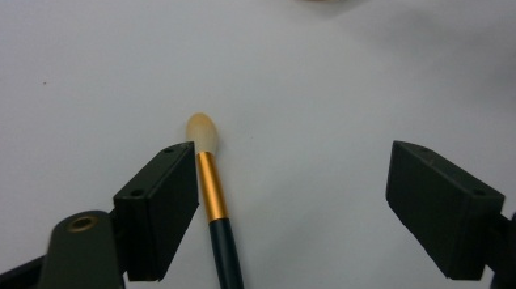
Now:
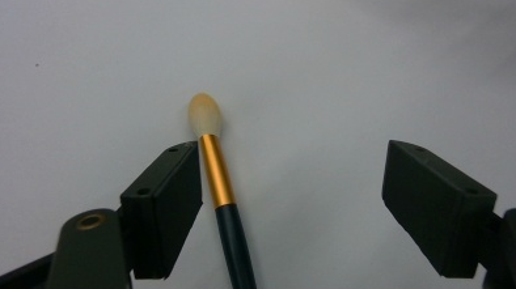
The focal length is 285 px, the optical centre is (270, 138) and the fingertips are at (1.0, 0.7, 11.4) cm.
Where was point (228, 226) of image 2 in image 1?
[221, 239]
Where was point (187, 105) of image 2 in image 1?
[186, 123]
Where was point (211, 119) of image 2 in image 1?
[208, 138]
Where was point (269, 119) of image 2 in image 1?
[263, 139]
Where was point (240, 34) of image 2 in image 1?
[238, 59]
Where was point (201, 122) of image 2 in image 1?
[197, 139]
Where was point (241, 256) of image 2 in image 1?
[233, 269]
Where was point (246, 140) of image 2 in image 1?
[241, 158]
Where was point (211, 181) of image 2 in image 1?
[206, 195]
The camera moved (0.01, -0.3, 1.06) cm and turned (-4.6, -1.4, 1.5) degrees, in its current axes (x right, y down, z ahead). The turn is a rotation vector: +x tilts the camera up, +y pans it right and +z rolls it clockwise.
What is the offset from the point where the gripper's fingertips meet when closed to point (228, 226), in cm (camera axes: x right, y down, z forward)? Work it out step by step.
In image 1: (221, 239)
Lens distortion: small
With the camera's turn undone = (221, 239) rotated by (4.6, 1.4, -1.5) degrees = (232, 215)
Disparity in y = 215 - 226 = -11 px
Pixels from centre = 215 - 138 = 77 px
Depth = (focal length * move down - pixels from centre * move ahead) / disparity = (285 * (-0.3) - 77 * 1.06) / (-11) = (-85.5 - 81.62) / (-11) = -167.12 / (-11) = 15.2 cm
Right of the camera = (x - centre x) * depth / focal length = (228 - 270) * 15.2 / 285 = -2.2 cm
Down from the camera = (y - centre y) * depth / focal length = (226 - 138) * 15.2 / 285 = 4.7 cm
From the fingertips = (right, down, depth) - fingertips = (-2.2, 4.7, 15.2) - (1.0, 0.7, 11.4) = (-3.2, 4.0, 3.8) cm
Would the fingertips close on that exact spot? no
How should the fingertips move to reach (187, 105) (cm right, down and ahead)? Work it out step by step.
In image 1: (186, 123)
Lens distortion: small
With the camera's turn undone = (186, 123) rotated by (4.6, 1.4, -1.5) degrees = (192, 102)
Disparity in x = 192 - 187 = 5 px, too small to triangulate
Depth by eye ~ 20.0 cm
Right of the camera = (x - centre x) * depth / focal length = (187 - 270) * 20.0 / 285 = -5.8 cm
Down from the camera = (y - centre y) * depth / focal length = (105 - 138) * 20.0 / 285 = -2.3 cm
From the fingertips = (right, down, depth) - fingertips = (-5.8, -2.3, 20.0) - (1.0, 0.7, 11.4) = (-6.8, -3.0, 8.6) cm
Would the fingertips close on that exact spot? no
